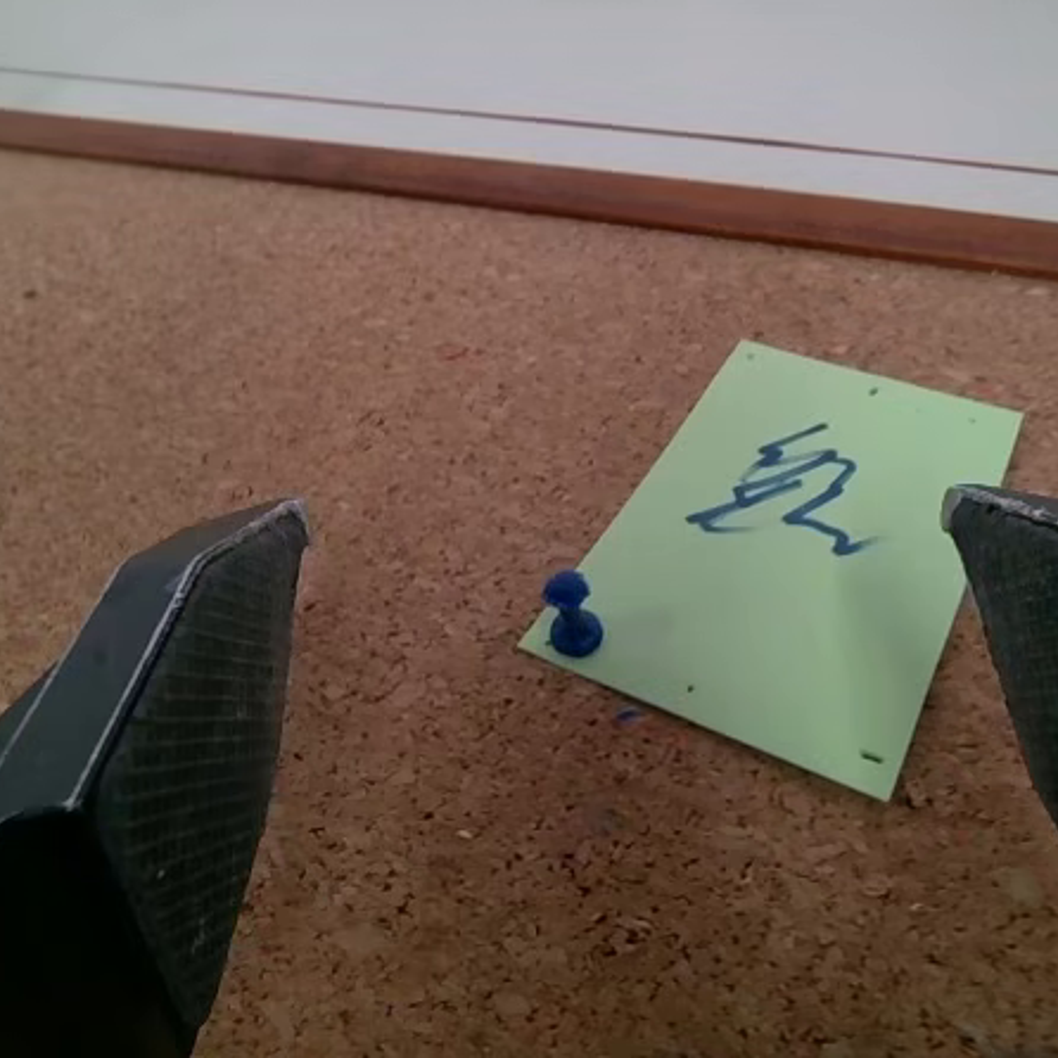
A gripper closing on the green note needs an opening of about 5 cm.
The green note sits 14 cm from the camera.
